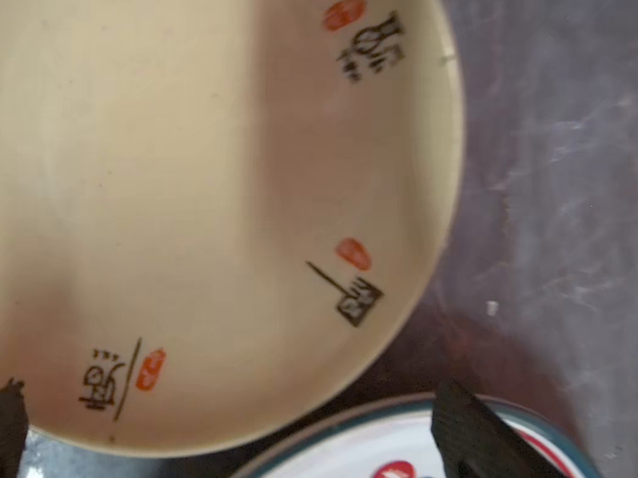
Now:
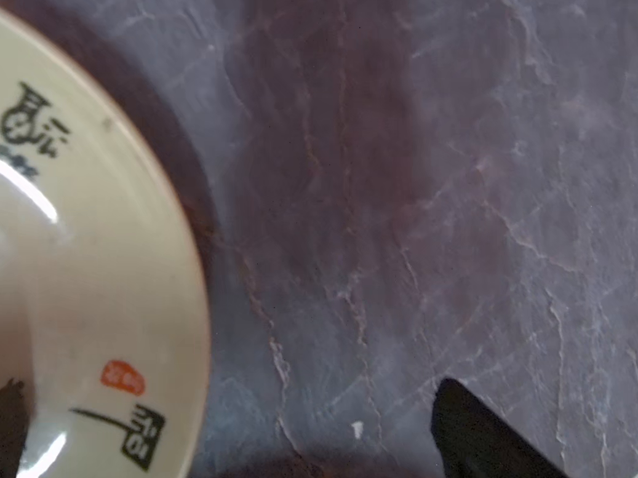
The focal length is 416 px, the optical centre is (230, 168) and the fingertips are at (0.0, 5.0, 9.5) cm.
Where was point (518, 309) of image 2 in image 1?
[634, 237]
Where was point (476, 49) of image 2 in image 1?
[635, 1]
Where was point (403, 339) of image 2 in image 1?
[540, 238]
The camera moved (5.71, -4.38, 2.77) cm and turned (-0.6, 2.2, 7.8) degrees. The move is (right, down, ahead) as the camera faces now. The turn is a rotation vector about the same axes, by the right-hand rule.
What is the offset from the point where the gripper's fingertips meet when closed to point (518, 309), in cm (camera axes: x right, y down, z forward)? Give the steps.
Same point in image 1: (634, 237)
Lens distortion: small
Corrected for the turn = (634, 237) rotated by (0.6, -2.2, -7.8) degrees = (609, 178)
Shift in y = 178 - 309 = -131 px
Pixels from centre = 178 - 168 = 10 px
Depth = (focal length * move down - pixels from centre * move ahead) / shift = (416 * (-4.38) - 10 * 2.77) / (-131) = (-1822.08 - 27.7) / (-131) = -1849.78 / (-131) = 14.1 cm
Right of the camera ~ 9.8 cm
Down from the camera ~ 4.5 cm
From the fingertips = (right, down, depth) - fingertips = (9.8, 4.5, 14.1) - (0.0, 5.0, 9.5) = (9.8, -0.5, 4.6) cm
Between the fingers? no
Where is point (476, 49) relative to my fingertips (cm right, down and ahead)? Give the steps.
Same point in image 1: (635, 1)
Lens distortion: small
Corrected for the turn = (635, 1) rotated by (0.6, -2.2, -7.8) degrees = (581, -49)
Shift in x = 581 - 476 = 105 px
Pixels from centre = 581 - 230 = 351 px
Depth = (focal length * move right - pixels from centre * move ahead) / shift = (416 * 5.71 - 351 * 2.77) / 105 = (2375.36 - 972.27) / 105 = 1403.09 / 105 = 13.4 cm
Right of the camera ~ 8.0 cm
Down from the camera ~ -3.6 cm
From the fingertips = (right, down, depth) - fingertips = (8.0, -3.6, 13.4) - (0.0, 5.0, 9.5) = (8.0, -8.6, 3.9) cm
Between the fingers? no
